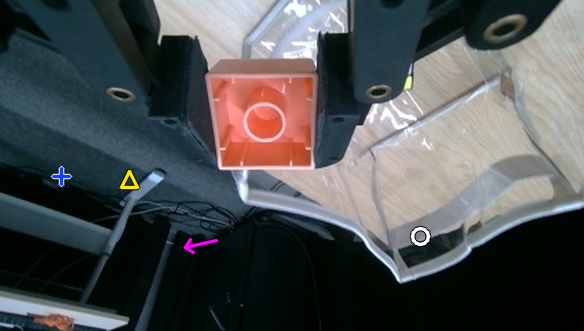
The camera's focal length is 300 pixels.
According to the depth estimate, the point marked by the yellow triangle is 168.8 cm from the camera.
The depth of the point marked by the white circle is 32.4 cm.
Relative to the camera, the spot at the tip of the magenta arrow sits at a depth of 210.3 cm.
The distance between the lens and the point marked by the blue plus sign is 171.7 cm.
